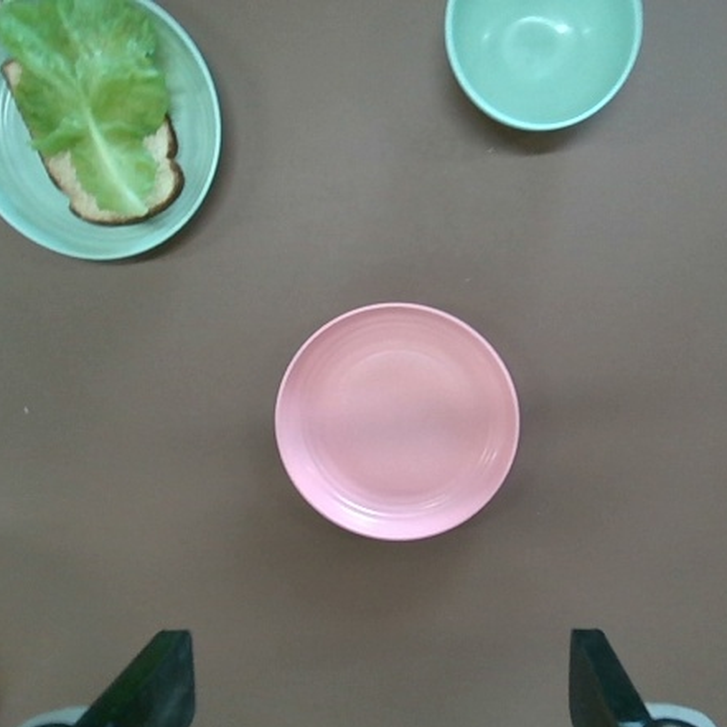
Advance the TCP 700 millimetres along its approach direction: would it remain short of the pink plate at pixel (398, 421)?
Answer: nope
